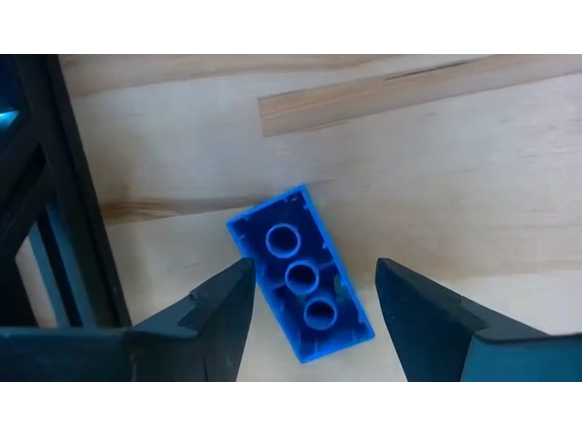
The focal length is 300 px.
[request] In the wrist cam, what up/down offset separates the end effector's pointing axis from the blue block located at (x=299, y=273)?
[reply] Down: 0.4 centimeters.
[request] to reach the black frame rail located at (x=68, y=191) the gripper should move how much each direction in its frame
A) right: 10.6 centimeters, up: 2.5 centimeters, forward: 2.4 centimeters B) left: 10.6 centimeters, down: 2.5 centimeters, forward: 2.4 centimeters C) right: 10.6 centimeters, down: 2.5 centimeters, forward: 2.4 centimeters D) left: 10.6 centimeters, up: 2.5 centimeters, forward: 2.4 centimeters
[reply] D) left: 10.6 centimeters, up: 2.5 centimeters, forward: 2.4 centimeters
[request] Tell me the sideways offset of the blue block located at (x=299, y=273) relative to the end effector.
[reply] Left: 0.8 centimeters.
